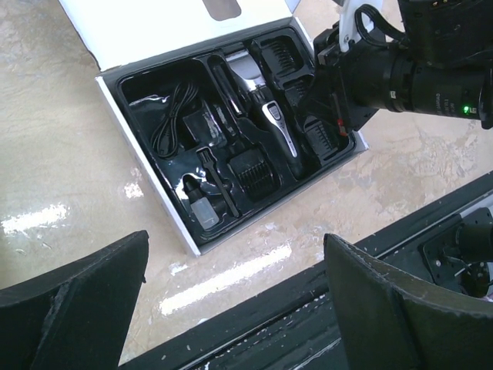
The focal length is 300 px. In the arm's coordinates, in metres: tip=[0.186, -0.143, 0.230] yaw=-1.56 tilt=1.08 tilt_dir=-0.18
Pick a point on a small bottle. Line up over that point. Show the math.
Small bottle: at (206, 215)
Spot straight below the gripper: (180, 243)
Offset right in the picture: about 0.024 m
Offset up in the picture: about 0.030 m
Picture right, in the arm's axes = (cos(yaw), sin(yaw)) = (cos(-1.56), sin(-1.56)) = (0.011, -1.000)
Picture up, in the arm's axes = (-sin(yaw), cos(yaw)) = (1.000, 0.011)
Move = offset right * picture right + offset up * picture up = 0.024 * (0.011, -1.000) + 0.030 * (1.000, 0.011) = (0.030, -0.024) m
Goal = tip + move = (0.186, -0.143) + (0.030, -0.024) = (0.216, -0.167) m
Length of the move = sqrt(0.030^2 + (-0.024)^2) = 0.038 m
Lined up already (within 0.02 m)? 0.038 >= 0.02, so no
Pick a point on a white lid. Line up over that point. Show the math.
White lid: at (124, 32)
Spot straight below the gripper: (180, 243)
Offset right in the picture: about -0.073 m
Offset up in the picture: about 0.210 m
Picture right, in the arm's axes = (cos(yaw), sin(yaw)) = (cos(-1.56), sin(-1.56)) = (0.011, -1.000)
Picture up, in the arm's axes = (-sin(yaw), cos(yaw)) = (1.000, 0.011)
Move = offset right * picture right + offset up * picture up = -0.073 * (0.011, -1.000) + 0.210 * (1.000, 0.011) = (0.209, 0.075) m
Goal = tip + move = (0.186, -0.143) + (0.209, 0.075) = (0.395, -0.068) m
Length of the move = sqrt(0.209^2 + 0.075^2) = 0.222 m
Lined up already (within 0.02 m)? 0.222 >= 0.02, so no
